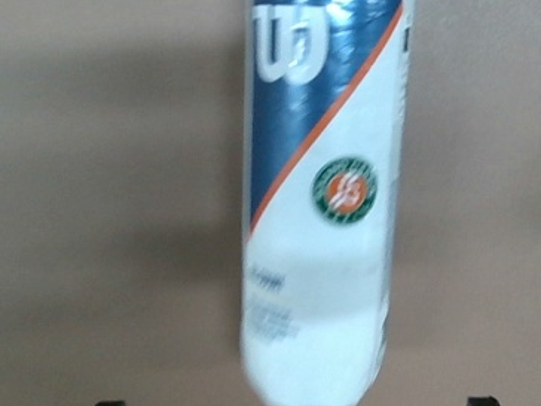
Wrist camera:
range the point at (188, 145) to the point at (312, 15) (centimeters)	11.7
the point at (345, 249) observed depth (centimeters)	25.3
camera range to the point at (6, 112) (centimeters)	31.6
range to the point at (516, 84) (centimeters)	29.5
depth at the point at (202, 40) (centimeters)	30.0
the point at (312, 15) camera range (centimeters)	22.5
